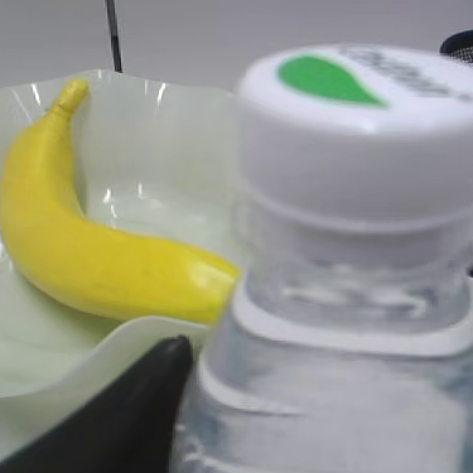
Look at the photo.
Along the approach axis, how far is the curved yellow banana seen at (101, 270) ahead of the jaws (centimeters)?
10.4 centimeters from the fingertips.

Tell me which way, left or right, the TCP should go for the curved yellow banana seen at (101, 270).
Left, no doubt.

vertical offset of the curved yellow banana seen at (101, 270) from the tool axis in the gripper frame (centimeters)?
It's 2.4 centimeters down.

